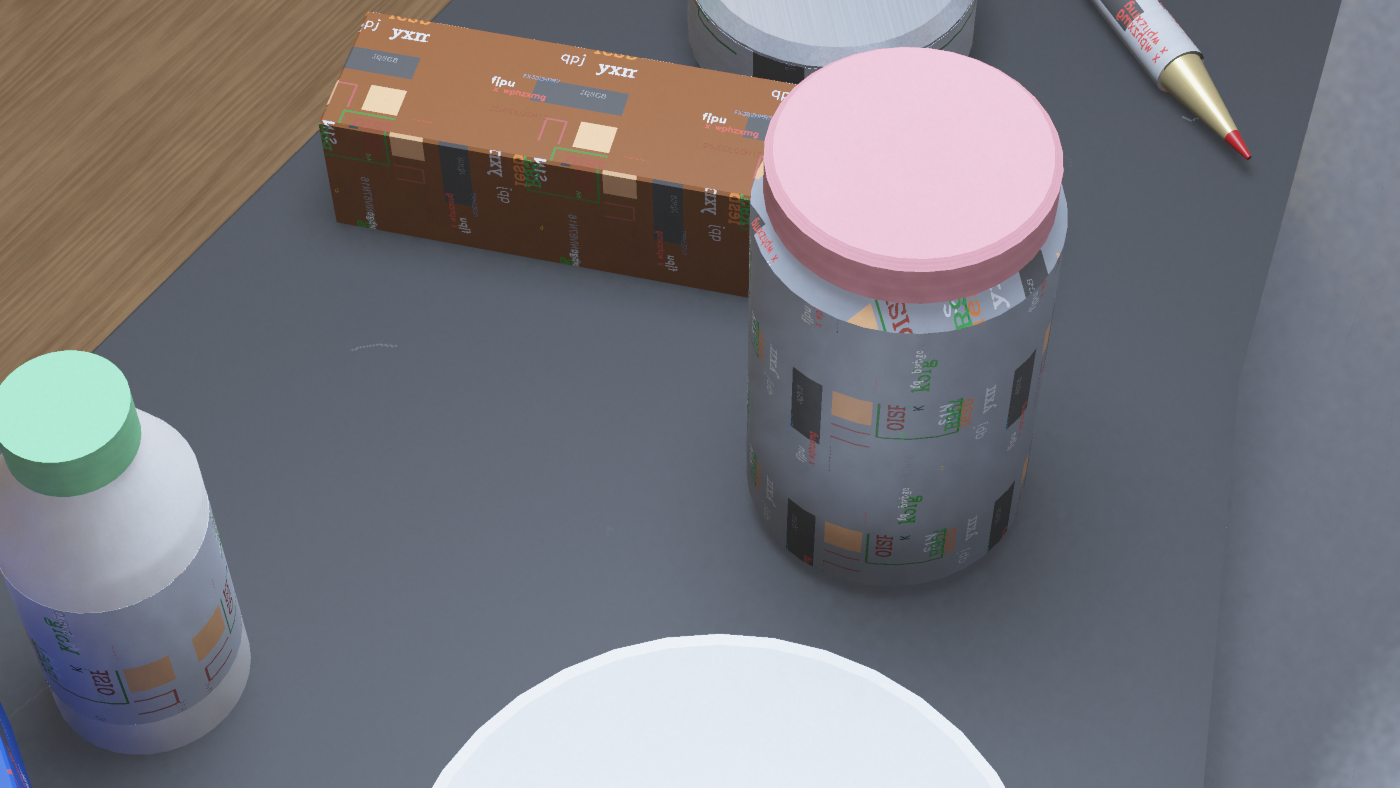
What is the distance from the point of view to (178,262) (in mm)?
1596

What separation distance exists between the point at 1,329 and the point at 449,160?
93.6 centimetres

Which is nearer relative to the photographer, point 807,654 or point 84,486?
point 84,486

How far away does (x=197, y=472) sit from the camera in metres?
0.59

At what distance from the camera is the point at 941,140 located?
577mm

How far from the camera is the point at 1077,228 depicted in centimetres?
73.2

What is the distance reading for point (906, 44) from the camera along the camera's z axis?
0.73 meters

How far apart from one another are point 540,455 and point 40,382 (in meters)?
0.16

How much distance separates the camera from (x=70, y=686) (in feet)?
2.01

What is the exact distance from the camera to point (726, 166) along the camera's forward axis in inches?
27.14

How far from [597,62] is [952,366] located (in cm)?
17.7

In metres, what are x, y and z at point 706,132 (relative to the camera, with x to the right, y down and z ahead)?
(0.002, -0.070, 0.697)

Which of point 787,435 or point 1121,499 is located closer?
point 787,435

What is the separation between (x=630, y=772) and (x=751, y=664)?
0.127 ft

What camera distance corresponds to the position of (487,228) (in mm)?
720

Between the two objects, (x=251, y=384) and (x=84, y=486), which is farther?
(x=251, y=384)

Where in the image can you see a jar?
(900,311)

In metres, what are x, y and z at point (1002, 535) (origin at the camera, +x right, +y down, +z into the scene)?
(0.077, 0.036, 0.662)
